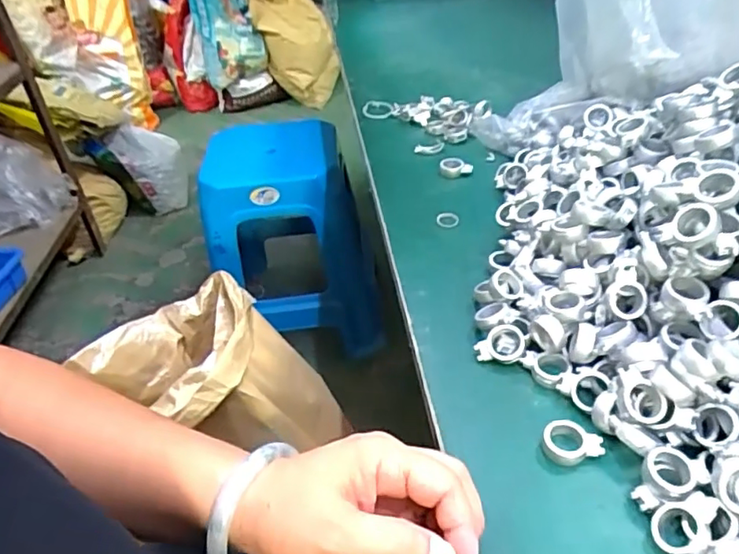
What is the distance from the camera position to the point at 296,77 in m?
2.533

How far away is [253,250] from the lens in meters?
1.701

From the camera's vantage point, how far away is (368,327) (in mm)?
1308

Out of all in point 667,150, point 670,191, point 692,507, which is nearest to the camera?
point 692,507

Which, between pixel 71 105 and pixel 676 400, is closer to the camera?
pixel 676 400

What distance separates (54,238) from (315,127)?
2.567 feet

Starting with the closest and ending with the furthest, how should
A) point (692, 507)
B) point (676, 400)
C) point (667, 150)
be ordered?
point (692, 507) → point (676, 400) → point (667, 150)

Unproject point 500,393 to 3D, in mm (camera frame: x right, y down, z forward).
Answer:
(89, 78, 380)

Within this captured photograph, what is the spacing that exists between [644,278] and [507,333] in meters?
0.101

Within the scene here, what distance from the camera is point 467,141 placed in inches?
26.58

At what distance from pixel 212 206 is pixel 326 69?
1649 millimetres

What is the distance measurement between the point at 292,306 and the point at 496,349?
37.47 inches

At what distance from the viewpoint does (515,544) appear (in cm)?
29.8

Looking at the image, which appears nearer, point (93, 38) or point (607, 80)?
point (607, 80)

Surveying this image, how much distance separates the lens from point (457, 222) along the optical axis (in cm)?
54.0

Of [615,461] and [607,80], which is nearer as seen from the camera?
[615,461]

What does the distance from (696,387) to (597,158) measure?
219 mm

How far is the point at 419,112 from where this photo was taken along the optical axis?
0.716 metres

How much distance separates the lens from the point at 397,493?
0.271 metres

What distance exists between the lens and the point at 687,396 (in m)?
0.319

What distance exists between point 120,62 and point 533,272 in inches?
95.00

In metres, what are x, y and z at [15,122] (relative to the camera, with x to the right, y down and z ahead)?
(-0.970, -0.424, 1.608)

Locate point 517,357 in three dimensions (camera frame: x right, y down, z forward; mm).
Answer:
(102, 55, 389)
